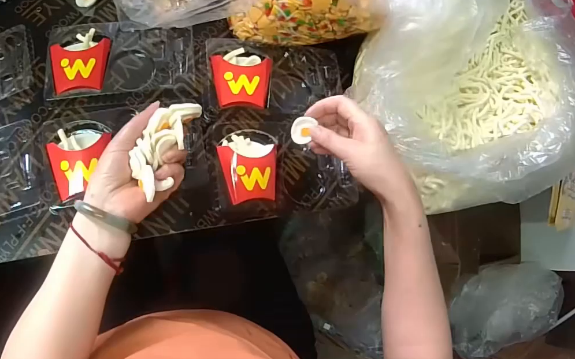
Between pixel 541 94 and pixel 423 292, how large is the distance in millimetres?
432

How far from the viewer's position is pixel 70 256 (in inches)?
10.73

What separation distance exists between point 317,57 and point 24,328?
520 millimetres

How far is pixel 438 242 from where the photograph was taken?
84.7cm

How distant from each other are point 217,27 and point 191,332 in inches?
16.31

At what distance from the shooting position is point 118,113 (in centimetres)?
40.4

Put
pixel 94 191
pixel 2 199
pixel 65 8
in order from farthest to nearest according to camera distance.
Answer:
pixel 65 8 → pixel 2 199 → pixel 94 191

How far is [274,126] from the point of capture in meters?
0.48

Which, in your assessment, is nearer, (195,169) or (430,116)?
(195,169)

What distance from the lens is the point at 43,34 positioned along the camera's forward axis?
0.39 m

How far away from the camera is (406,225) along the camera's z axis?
33.9 cm

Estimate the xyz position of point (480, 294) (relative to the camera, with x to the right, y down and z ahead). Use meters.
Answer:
(0.772, 0.403, 1.188)

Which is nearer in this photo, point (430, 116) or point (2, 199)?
point (2, 199)

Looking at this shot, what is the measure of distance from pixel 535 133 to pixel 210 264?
577mm

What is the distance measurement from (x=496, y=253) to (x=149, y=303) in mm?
1277

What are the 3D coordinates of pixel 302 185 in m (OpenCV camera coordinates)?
(0.021, 0.009, 0.483)

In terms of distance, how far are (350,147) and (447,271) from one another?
66.4 centimetres

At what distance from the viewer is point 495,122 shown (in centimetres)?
49.5

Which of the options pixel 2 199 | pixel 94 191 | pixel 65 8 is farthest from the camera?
pixel 65 8

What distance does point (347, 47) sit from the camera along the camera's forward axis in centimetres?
55.0

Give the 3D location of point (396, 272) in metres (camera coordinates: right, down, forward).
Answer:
(0.119, 0.094, 0.357)

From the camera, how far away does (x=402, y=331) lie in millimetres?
352
